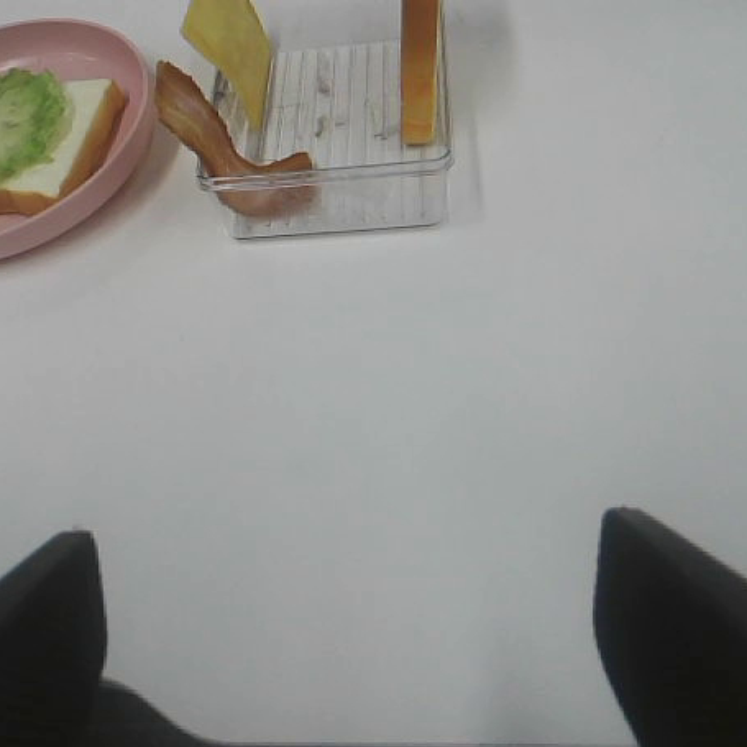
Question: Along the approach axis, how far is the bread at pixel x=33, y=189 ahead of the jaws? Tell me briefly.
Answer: 37.7 cm in the pointing direction.

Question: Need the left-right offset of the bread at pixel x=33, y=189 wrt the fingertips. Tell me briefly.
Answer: Estimate: 16.4 cm left.

